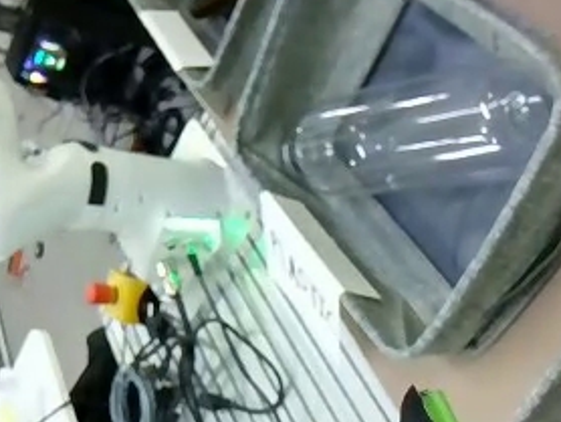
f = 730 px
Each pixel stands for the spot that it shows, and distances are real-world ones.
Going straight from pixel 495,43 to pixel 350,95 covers 16 cm.
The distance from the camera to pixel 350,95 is 66 cm.
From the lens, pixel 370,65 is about 64 cm away.
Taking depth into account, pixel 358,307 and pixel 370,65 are 23 cm apart.
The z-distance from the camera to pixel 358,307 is 52 cm.
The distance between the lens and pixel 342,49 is 64 cm.
